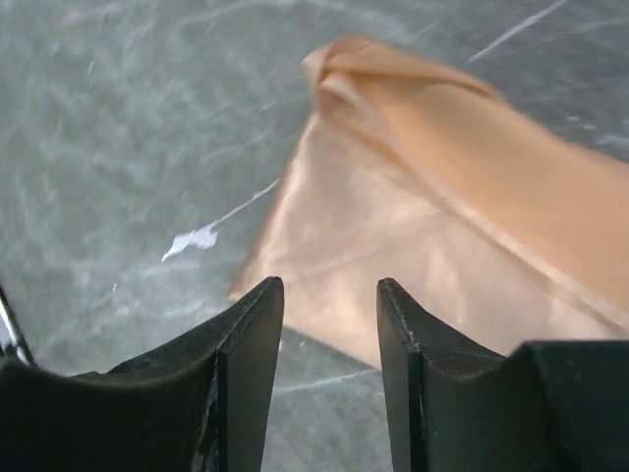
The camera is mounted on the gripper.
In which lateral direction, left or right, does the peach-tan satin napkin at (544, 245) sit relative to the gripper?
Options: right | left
right
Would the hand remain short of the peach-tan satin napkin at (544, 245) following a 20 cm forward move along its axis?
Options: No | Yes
No
